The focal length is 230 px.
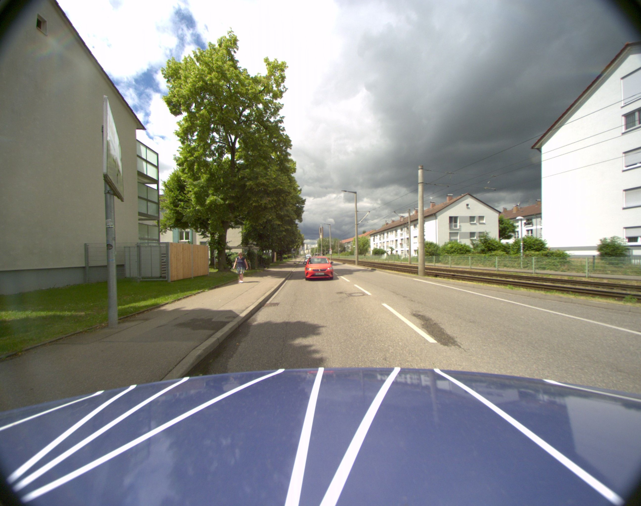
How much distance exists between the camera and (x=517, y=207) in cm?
6090

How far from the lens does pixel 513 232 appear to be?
170 feet

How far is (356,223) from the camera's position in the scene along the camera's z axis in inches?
1142

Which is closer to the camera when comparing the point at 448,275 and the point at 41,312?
the point at 41,312

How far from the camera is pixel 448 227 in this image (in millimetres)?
38421

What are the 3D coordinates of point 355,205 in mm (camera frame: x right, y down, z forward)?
(4418, -6476, 28980)

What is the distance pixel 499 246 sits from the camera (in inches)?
1062

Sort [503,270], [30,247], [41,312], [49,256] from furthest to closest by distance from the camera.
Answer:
[503,270] → [49,256] → [30,247] → [41,312]

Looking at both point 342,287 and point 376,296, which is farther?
point 342,287

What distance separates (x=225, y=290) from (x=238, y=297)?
2.05 meters

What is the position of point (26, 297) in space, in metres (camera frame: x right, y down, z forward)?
(-10.48, 1.48, 7.99)

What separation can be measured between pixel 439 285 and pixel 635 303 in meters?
5.36

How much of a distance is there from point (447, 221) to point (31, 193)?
4428cm

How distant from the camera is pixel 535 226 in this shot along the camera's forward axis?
52.8m

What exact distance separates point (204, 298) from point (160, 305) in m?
1.57

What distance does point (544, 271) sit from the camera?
46.8 feet

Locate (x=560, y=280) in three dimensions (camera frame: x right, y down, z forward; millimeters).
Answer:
(12881, 1337, 12176)

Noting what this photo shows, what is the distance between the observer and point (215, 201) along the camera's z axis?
47.8ft

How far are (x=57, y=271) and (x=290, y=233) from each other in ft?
102

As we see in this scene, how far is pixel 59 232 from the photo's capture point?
9462 millimetres

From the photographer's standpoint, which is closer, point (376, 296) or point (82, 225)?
point (376, 296)

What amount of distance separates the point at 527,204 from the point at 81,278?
276 feet

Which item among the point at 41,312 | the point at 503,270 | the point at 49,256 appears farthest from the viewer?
the point at 503,270
